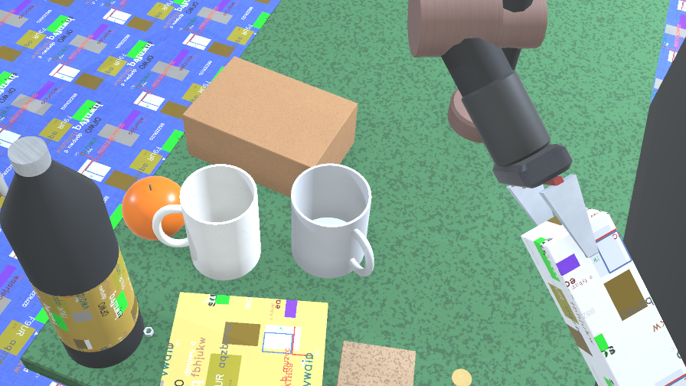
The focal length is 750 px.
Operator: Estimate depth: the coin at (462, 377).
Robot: Approximately 834 mm
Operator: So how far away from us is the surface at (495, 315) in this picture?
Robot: Approximately 887 mm
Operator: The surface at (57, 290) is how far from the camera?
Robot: Approximately 692 mm
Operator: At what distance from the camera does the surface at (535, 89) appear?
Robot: Approximately 1129 mm
